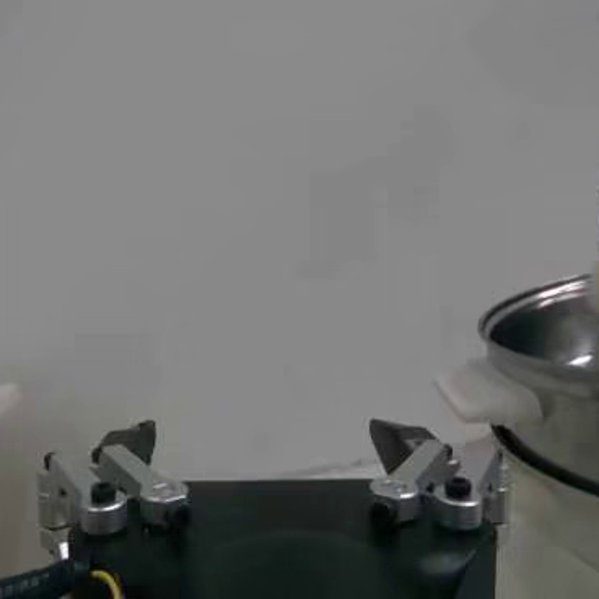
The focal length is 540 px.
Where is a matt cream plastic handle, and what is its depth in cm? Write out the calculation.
Location: (489, 399)
Edges: (440, 391), (531, 391)
Apparent size = 531 − 440 = 91 px
Physical size ≈ 5.8 cm
Distance = focal length × physical size / apparent size = 540 × 5.8 / 91 = 34.4 cm
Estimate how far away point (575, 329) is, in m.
0.449
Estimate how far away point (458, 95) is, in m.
0.625
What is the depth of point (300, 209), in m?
0.661
